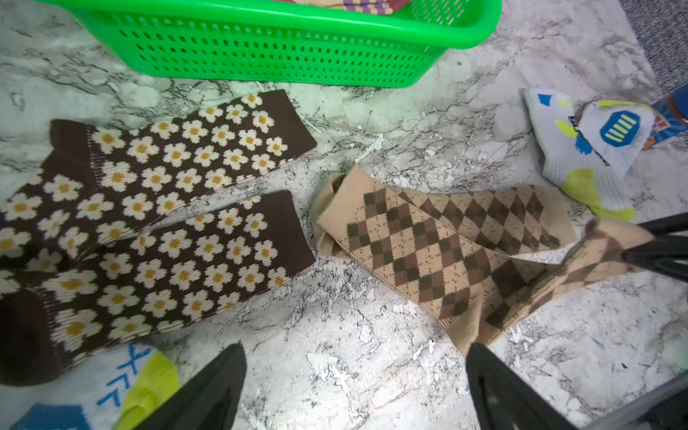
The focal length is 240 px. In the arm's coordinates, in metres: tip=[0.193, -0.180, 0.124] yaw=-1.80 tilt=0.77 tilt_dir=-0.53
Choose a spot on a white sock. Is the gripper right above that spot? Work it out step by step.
White sock: at (104, 376)
Going straight down, the gripper lands at: (314, 318)
Gap right in the picture ≈ -0.137 m
Gap up in the picture ≈ -0.027 m
Picture right, in the arm's axes = (cos(yaw), sin(yaw)) = (cos(-1.80), sin(-1.80)) = (-0.227, -0.974)
Picture up, in the arm's axes = (-sin(yaw), cos(yaw)) = (0.974, -0.227)
Move = gap right · picture right + gap up · picture up = -0.137 · (-0.227, -0.974) + (-0.027) · (0.974, -0.227) = (0.005, 0.140) m
New position = tip + move = (0.193, -0.180) + (0.005, 0.140) = (0.198, -0.040) m
Length of the move = √(0.005² + 0.140²) = 0.140 m
Lined up (within 0.02 m)? 0.140 ≥ 0.02, so no
